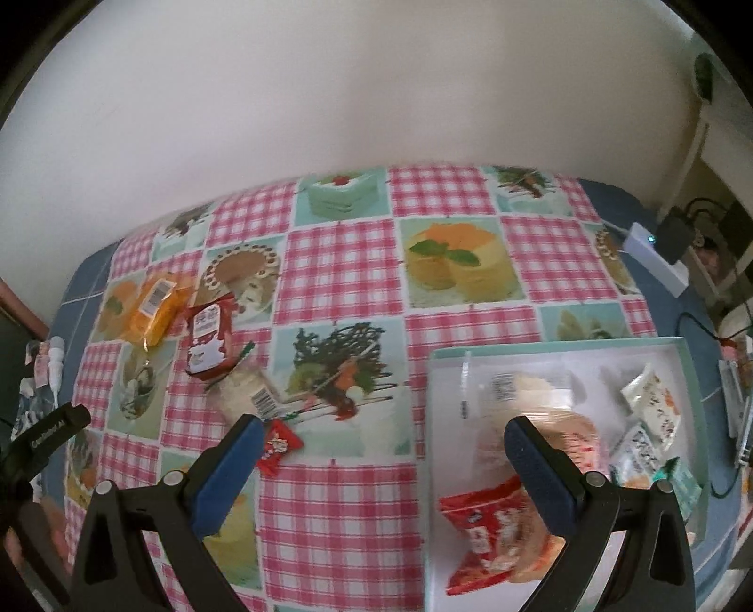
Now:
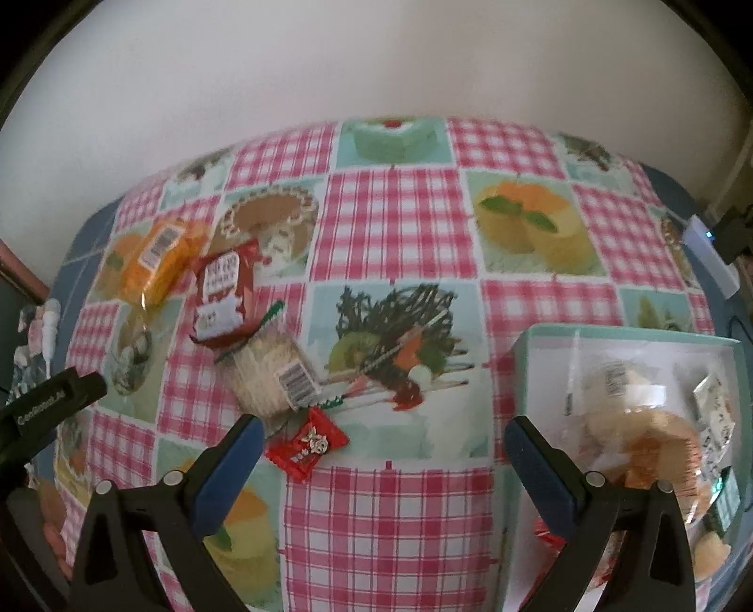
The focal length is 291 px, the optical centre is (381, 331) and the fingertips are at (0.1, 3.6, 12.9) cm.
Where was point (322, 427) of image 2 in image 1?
[283, 433]
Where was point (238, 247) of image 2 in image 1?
[219, 299]
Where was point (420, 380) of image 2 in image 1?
[354, 397]
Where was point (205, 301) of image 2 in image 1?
[196, 343]
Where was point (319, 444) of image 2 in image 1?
[281, 445]
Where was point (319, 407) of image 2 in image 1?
[281, 419]
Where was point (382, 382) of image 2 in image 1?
[327, 399]
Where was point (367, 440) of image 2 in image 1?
[316, 443]
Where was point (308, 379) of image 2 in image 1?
[271, 399]
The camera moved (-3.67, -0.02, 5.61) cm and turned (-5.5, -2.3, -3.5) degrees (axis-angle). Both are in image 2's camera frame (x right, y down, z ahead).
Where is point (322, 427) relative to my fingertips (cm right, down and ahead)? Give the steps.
Match in image 1: (283, 433)
Lens distortion: too large to triangulate
Depth by eye ≈ 15.0 cm
Right of the camera ≈ -3.2 cm
Down from the camera ≈ 5.2 cm
From the fingertips = (right, down, depth) - fingertips = (-3.2, 5.2, 15.0) - (0.1, 3.6, 12.9) = (-3.3, 1.6, 2.1) cm
Would closing now pinch that exact spot? no
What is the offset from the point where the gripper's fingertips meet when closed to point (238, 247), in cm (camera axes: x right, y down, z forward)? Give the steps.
Match in image 1: (219, 299)
Lens distortion: too large to triangulate
Depth by eye ≈ 19.7 cm
Right of the camera ≈ -11.0 cm
Down from the camera ≈ -6.5 cm
From the fingertips = (right, down, depth) - fingertips = (-11.0, -6.5, 19.7) - (0.1, 3.6, 12.9) = (-11.1, -10.1, 6.8) cm
Would closing now pinch that exact spot? no
